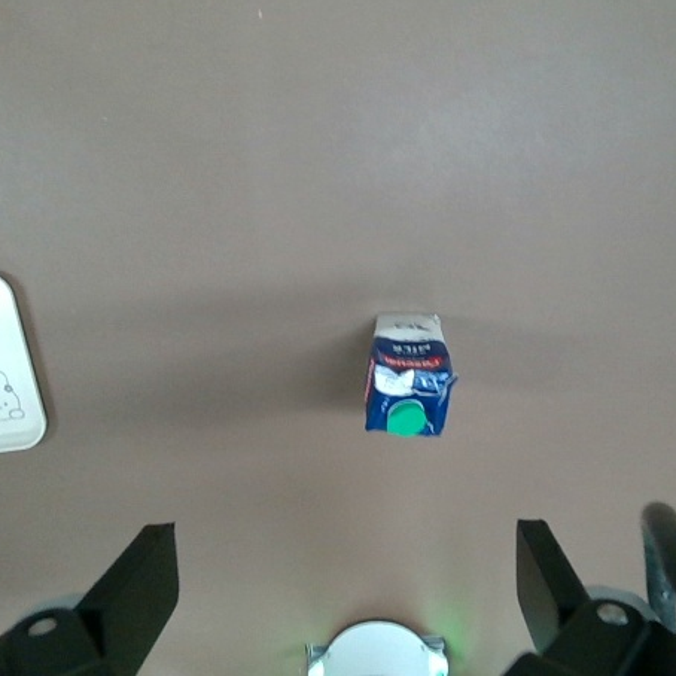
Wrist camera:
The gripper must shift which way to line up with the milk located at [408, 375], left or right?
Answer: right
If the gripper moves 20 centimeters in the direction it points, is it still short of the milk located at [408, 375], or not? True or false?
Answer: true
